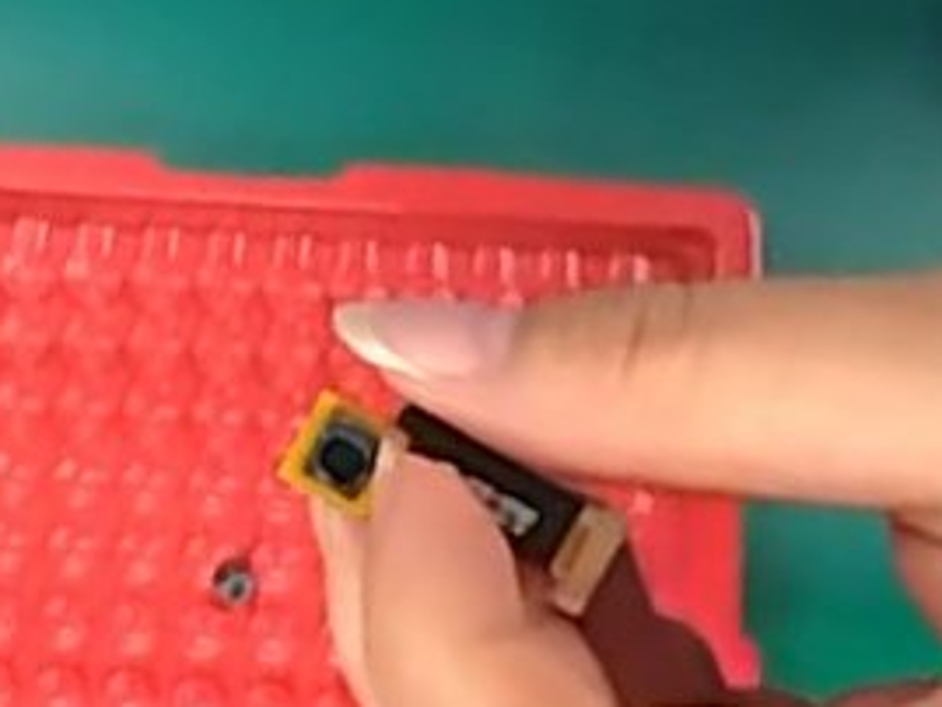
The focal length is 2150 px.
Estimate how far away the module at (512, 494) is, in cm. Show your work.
Opposite edges: (301, 424), (611, 567)
Physical size ≈ 3.0 cm
Size in pixels = √((611 − 301)² + (567 − 424)²) = 341 px
Distance from the camera = focal length × physical size / size in pixels = 2150 × 3.0 / 341 = 18.9 cm
